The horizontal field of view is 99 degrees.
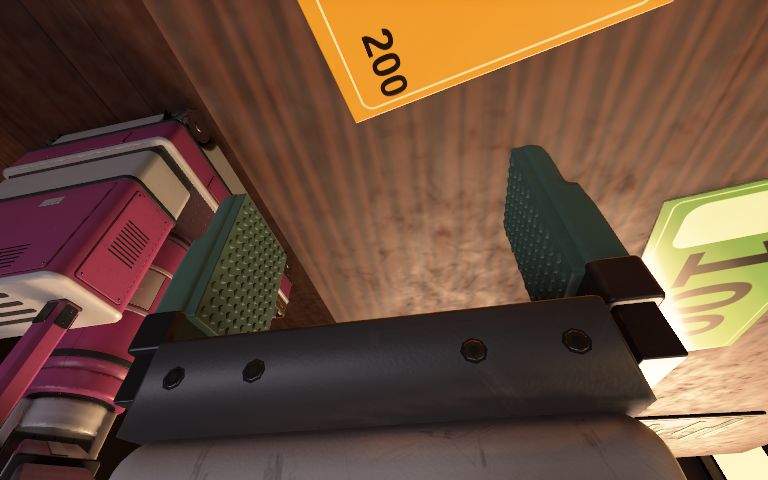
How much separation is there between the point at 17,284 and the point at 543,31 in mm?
906

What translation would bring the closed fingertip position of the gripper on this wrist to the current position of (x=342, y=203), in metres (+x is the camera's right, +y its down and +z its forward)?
(-0.049, -0.032, 0.267)

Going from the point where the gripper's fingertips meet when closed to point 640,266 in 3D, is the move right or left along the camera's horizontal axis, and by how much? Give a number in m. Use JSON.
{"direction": "right", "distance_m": 0.056}

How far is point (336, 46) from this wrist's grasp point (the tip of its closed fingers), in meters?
0.21

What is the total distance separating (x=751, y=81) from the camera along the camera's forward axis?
30.6 centimetres

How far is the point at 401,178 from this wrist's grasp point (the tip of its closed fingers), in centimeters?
25.0

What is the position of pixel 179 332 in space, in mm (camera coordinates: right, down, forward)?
(-53, 24, 86)

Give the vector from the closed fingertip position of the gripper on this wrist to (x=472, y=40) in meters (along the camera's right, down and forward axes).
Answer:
(0.073, -0.152, 0.141)

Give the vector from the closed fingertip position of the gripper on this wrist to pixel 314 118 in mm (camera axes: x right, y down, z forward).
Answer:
(-66, -105, 188)

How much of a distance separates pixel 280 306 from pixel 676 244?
132.3cm

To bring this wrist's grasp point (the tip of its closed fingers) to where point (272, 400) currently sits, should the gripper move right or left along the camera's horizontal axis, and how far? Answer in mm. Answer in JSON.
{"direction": "left", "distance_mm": 20}

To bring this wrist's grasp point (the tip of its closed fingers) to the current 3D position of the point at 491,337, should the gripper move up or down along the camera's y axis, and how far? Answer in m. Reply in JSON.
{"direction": "down", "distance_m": 0.030}

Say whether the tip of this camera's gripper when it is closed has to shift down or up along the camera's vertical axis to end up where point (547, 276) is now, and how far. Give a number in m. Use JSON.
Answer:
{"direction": "down", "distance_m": 0.022}

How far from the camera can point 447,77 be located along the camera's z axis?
0.29 meters

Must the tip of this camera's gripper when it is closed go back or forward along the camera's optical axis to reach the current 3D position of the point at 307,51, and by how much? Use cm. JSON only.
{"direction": "forward", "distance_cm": 14.5}

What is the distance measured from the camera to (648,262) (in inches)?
19.53

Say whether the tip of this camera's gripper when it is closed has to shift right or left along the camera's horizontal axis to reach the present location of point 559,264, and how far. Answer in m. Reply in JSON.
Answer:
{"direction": "right", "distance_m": 0.045}

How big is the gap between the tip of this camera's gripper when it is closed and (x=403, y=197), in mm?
267

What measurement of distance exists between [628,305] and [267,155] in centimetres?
34.3

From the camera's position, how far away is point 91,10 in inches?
34.82
